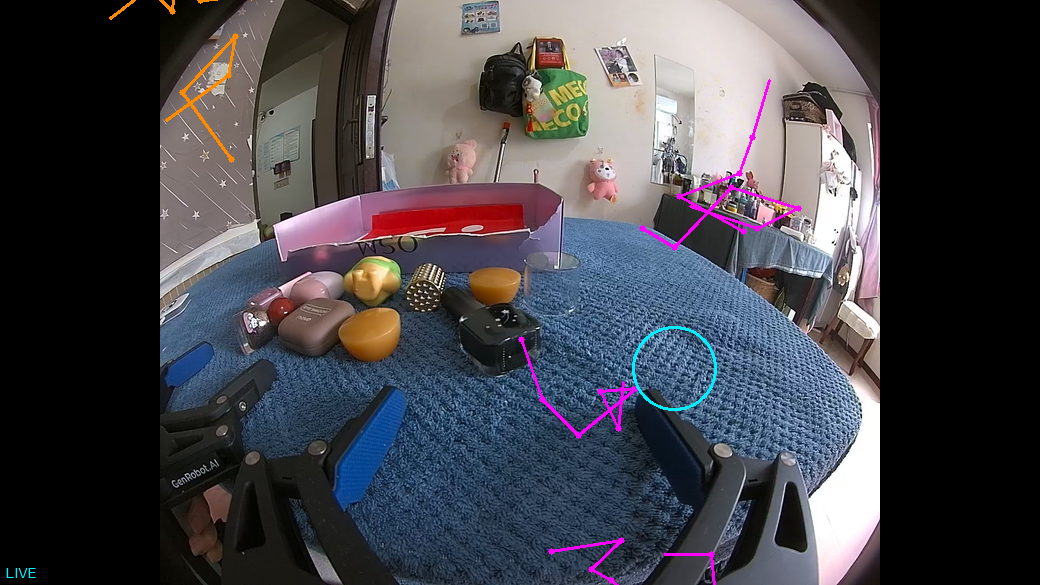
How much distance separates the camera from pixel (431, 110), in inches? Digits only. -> 44.8
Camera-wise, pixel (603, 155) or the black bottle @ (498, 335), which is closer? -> black bottle @ (498, 335)
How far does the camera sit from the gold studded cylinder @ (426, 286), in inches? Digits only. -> 6.9
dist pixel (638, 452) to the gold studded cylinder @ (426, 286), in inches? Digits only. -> 6.1
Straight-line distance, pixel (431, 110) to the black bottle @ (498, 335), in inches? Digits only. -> 61.6
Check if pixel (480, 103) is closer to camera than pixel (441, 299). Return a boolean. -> false
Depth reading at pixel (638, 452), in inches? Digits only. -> 3.5
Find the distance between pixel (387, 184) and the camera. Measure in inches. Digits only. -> 37.2
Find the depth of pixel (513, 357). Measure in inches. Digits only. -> 5.2
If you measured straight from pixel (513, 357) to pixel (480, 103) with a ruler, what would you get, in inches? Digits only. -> 58.8
